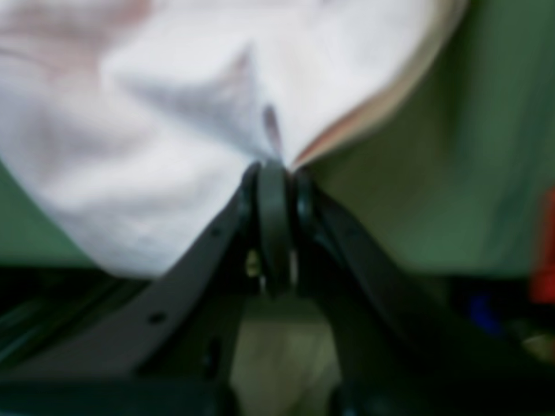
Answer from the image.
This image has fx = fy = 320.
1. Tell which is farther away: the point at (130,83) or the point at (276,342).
The point at (276,342), by depth.
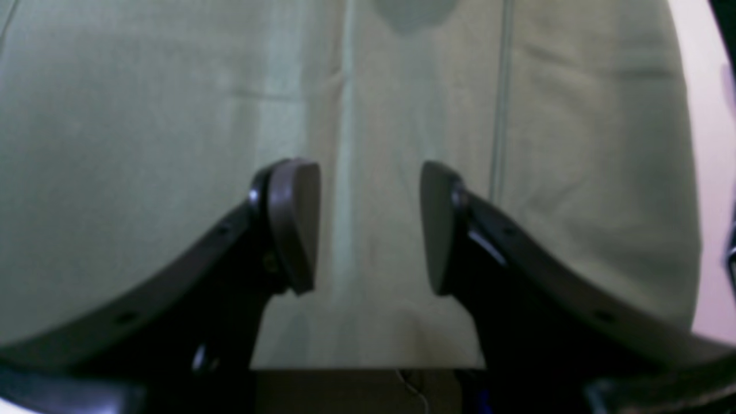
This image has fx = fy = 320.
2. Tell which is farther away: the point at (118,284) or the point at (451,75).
The point at (451,75), by depth.
